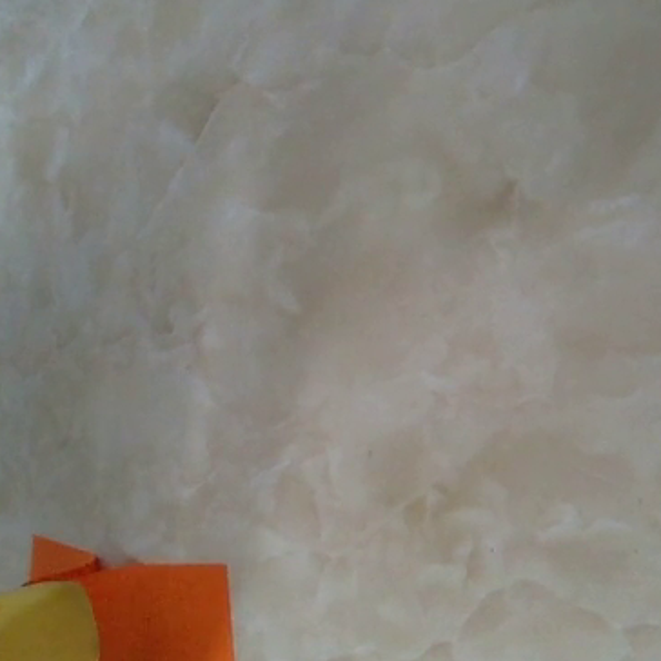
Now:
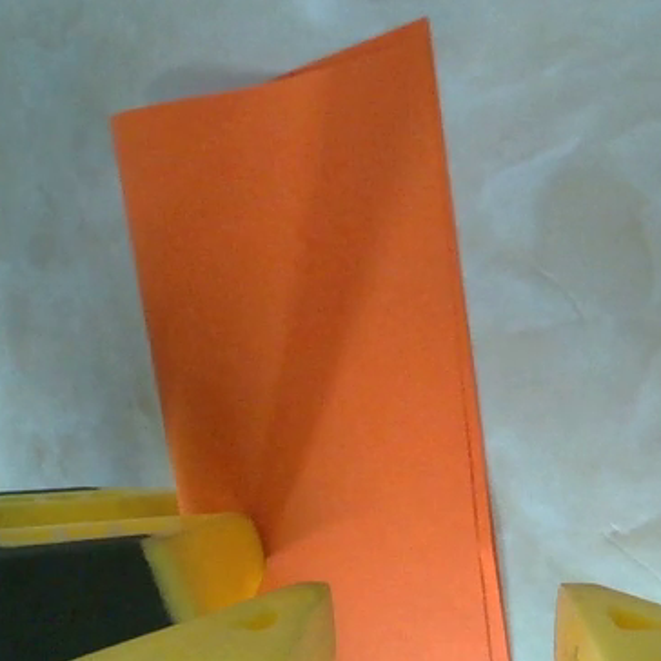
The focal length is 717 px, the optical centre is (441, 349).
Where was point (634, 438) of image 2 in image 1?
[317, 615]
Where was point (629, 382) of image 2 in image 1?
[313, 584]
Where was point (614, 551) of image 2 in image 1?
out of view
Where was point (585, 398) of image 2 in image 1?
[296, 594]
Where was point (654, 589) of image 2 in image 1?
out of view
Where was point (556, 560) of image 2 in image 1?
out of view
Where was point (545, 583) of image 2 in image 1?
out of view
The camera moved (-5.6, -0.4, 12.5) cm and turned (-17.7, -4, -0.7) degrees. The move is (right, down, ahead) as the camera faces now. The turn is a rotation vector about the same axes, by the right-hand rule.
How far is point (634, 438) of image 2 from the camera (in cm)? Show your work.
Same point in image 1: (317, 615)
Lens distortion: small
Without the rotation = (317, 615) rotated by (17.7, 4, 0.7) degrees = (373, 380)
Disparity in x = 373 - 634 = -261 px
Pixels from centre = 373 - 441 = -68 px
Depth = (focal length * move right - pixels from centre * move ahead) / disparity = (717 * (-5.6) - (-68) * 12.5) / (-261) = (-4015.2 - (-850)) / (-261) = -3165.2 / (-261) = 12.1 cm
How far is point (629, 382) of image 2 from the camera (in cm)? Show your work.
Same point in image 1: (313, 584)
Lens distortion: small
Without the rotation = (313, 584) rotated by (17.7, 4, 0.7) degrees = (368, 352)
Disparity in x = 368 - 629 = -261 px
Pixels from centre = 368 - 441 = -73 px
Depth = (focal length * move right - pixels from centre * move ahead) / disparity = (717 * (-5.6) - (-73) * 12.5) / (-261) = (-4015.2 - (-912.5)) / (-261) = -3102.7 / (-261) = 11.9 cm
